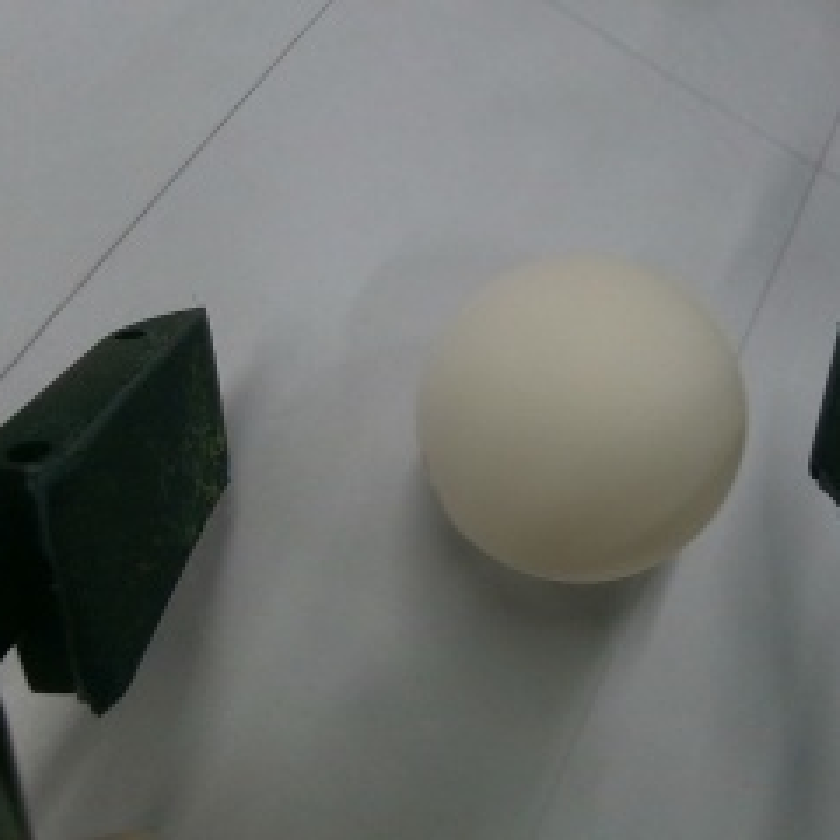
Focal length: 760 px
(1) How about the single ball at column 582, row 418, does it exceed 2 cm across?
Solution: yes
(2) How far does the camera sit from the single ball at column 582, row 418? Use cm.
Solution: 7.7 cm
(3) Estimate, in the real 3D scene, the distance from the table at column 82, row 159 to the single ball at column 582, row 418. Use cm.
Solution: 8.9 cm
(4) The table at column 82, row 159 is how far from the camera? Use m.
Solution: 0.114 m
